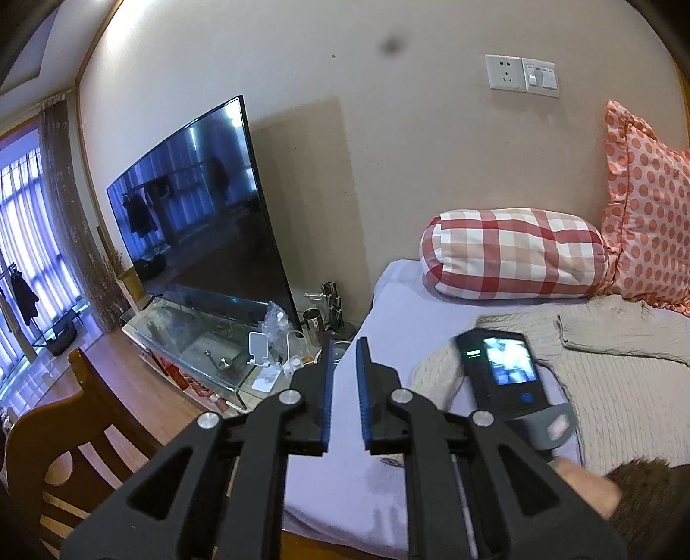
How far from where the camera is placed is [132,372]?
1.530 meters

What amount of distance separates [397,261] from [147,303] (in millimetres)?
1690

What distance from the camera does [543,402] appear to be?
0.137 metres

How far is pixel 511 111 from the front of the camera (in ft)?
1.349

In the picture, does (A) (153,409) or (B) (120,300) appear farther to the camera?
(B) (120,300)

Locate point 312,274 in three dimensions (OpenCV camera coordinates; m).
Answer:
(-0.108, -0.026, 0.904)

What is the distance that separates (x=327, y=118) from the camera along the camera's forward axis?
1.960 feet

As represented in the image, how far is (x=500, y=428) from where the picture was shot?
60 mm

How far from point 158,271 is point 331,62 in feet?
3.916

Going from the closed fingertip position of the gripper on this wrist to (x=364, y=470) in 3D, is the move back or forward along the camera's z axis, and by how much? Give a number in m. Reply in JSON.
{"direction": "forward", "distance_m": 0.124}

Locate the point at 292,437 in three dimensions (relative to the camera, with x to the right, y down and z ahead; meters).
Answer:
(-0.015, 0.046, 0.069)

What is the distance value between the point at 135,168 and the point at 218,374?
918 mm

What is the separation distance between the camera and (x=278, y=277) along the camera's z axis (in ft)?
2.369

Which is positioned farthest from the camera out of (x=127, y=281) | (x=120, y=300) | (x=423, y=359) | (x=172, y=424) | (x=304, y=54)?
(x=120, y=300)

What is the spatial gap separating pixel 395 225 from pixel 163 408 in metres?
1.679

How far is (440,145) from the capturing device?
53.0 cm

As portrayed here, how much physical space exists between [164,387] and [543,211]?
2.086 m

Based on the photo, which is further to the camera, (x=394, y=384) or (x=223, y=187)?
(x=223, y=187)

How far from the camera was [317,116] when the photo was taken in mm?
603

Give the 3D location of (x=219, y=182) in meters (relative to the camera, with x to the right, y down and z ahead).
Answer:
(-0.339, -0.270, 0.632)

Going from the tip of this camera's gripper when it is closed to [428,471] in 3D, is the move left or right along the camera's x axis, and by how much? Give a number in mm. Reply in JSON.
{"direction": "right", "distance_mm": 21}

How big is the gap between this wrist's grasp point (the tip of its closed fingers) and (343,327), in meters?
0.793

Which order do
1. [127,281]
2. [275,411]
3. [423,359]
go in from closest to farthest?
[275,411] < [423,359] < [127,281]

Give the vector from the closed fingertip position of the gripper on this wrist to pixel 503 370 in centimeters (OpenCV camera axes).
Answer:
(11.5, 2.9, 2.9)

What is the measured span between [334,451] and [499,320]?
0.359 m

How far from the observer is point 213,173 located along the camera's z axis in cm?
62.5
